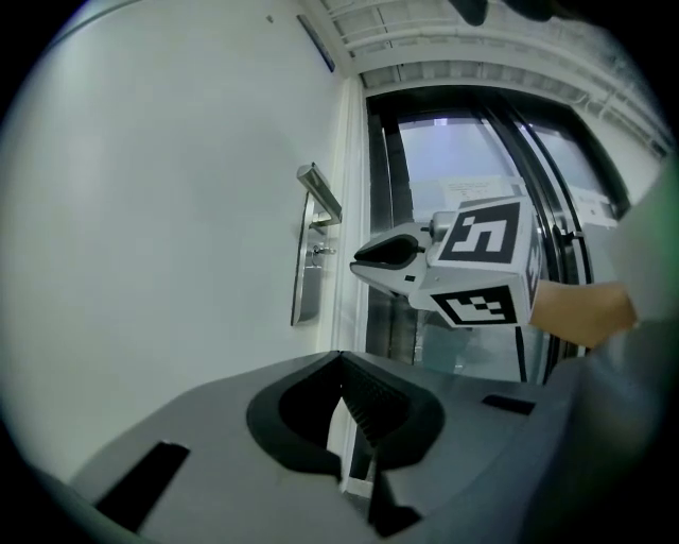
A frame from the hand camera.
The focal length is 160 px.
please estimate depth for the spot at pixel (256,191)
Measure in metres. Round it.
roughly 0.18 metres
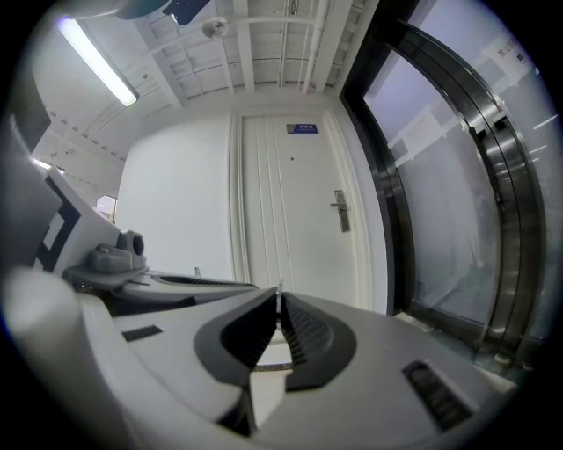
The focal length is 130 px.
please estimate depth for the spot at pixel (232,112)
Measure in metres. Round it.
roughly 1.00 metres
